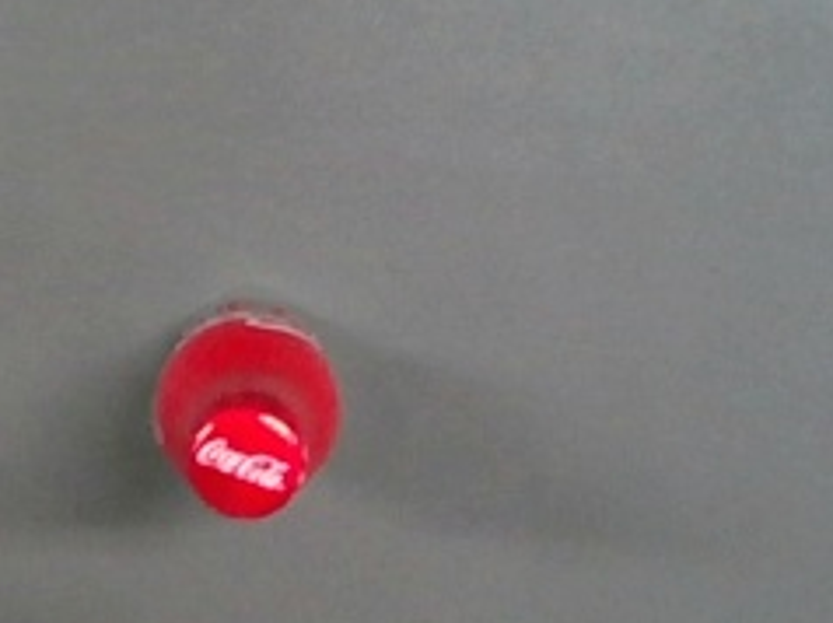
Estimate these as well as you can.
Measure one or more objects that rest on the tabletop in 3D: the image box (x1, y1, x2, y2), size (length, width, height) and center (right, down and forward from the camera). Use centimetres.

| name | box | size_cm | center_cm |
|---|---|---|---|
| red coca-cola bottle | [154, 304, 343, 522] | [4.8, 4.5, 15.0] | [-5.0, 2.2, 40.3] |

